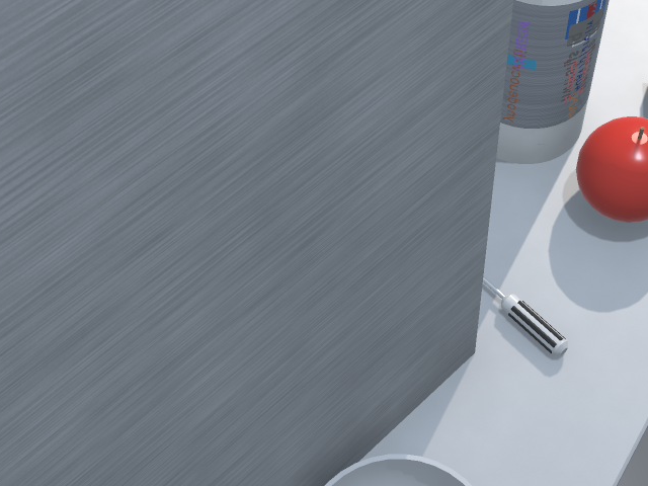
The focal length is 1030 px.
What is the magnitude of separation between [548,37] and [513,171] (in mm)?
129

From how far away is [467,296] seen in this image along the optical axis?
0.593 metres

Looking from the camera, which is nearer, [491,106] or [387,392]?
[491,106]

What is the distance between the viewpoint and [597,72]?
31.45 inches

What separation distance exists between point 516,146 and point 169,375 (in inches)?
16.08

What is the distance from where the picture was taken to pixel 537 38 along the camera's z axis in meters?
0.649

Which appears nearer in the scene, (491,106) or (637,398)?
(491,106)

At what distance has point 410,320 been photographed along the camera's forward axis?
552 mm

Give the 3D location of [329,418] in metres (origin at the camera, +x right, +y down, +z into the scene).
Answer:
(0.003, 0.094, 0.554)

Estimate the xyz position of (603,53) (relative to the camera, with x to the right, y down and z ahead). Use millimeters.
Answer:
(221, -150, 810)

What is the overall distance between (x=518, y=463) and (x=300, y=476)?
0.141 metres

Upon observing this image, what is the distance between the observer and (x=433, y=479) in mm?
589

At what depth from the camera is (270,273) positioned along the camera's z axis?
1.351 feet

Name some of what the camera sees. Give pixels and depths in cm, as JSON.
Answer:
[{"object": "screwdriver", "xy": [532, 322], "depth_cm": 66.5}]

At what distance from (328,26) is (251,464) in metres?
0.256

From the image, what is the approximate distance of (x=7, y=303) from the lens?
308mm

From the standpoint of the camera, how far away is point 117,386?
381 mm

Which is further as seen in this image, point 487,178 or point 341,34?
point 487,178
